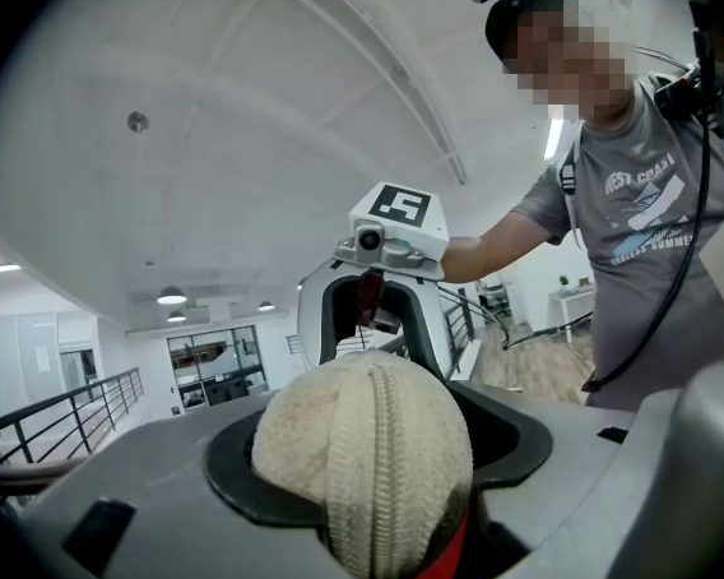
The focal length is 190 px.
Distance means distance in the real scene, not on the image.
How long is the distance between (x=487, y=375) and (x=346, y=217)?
186.92 inches

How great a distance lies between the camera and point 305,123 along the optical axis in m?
2.219

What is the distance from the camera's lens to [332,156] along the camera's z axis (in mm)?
2929

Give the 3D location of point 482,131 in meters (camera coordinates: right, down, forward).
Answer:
(2.008, -2.764, 2.382)

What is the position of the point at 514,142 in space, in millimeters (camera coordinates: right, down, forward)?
(2870, -2910, 2496)

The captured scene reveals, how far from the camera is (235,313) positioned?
6.969m

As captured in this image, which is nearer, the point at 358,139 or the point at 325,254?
the point at 358,139

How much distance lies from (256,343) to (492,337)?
927.0 centimetres

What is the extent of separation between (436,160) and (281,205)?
3.395m

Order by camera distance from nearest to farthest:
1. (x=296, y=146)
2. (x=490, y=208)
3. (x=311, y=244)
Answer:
(x=296, y=146), (x=490, y=208), (x=311, y=244)

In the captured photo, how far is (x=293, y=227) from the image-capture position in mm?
4808

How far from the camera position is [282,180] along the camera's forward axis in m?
3.287

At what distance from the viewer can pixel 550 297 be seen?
2979 millimetres

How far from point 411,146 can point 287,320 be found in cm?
889.6

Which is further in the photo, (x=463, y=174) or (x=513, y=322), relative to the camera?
(x=513, y=322)

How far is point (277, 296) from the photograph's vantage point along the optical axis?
313.95 inches

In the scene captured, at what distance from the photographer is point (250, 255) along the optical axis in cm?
539.7

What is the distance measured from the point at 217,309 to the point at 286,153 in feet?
18.762

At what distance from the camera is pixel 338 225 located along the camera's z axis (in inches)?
204.66

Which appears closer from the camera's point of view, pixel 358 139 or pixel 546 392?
pixel 546 392

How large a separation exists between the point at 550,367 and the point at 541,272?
221.6 cm

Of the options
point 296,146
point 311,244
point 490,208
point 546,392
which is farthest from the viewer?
point 311,244

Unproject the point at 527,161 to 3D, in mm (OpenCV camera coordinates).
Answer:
(3663, -2969, 2951)
